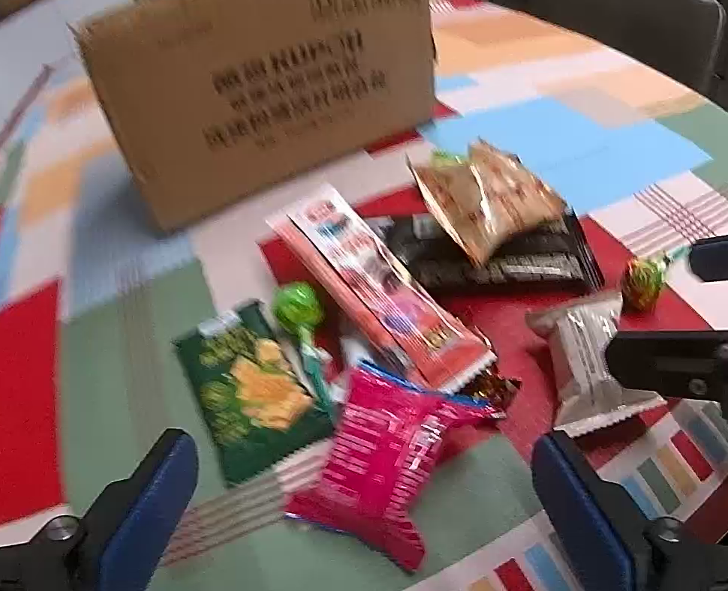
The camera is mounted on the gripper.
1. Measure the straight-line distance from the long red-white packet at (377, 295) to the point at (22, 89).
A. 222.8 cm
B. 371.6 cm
A. 222.8 cm
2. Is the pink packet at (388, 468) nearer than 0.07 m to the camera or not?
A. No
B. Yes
A. No
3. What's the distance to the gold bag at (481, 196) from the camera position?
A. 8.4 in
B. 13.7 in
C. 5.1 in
A. 8.4 in
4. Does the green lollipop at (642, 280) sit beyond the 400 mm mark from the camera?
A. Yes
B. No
B. No
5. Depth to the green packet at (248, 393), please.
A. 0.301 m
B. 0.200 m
B. 0.200 m
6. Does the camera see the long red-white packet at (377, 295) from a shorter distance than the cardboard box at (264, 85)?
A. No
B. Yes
B. Yes
